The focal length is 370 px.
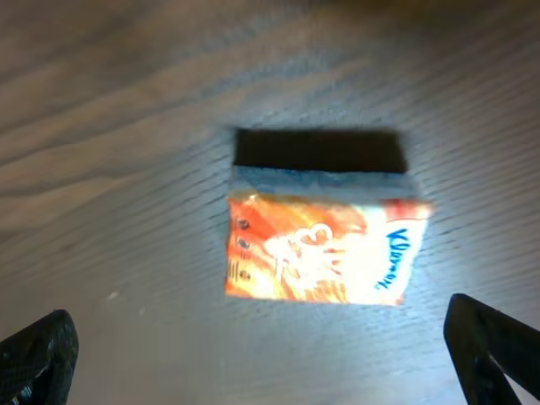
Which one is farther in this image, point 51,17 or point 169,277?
point 169,277

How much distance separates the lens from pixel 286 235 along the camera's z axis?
138mm

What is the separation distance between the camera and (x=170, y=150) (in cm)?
15.2

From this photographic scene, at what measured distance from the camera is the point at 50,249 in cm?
18.2

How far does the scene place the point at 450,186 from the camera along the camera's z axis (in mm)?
154

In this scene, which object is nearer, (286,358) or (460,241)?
(460,241)

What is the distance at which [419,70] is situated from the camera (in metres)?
0.132

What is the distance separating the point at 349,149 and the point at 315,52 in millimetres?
40

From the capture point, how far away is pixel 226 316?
19.9 centimetres

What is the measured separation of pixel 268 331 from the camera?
203 mm

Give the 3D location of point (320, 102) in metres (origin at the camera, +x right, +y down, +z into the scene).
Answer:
(0.019, -0.038, 0.139)

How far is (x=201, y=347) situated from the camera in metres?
0.213

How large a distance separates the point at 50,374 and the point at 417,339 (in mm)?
179

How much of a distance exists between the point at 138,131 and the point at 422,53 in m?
0.111

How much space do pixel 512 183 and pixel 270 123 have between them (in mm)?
101

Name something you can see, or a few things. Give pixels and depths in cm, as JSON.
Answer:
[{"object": "orange box", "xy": [329, 250], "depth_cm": 14.0}]

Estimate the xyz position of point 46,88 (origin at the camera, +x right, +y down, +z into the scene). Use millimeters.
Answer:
(-90, -46, 141)
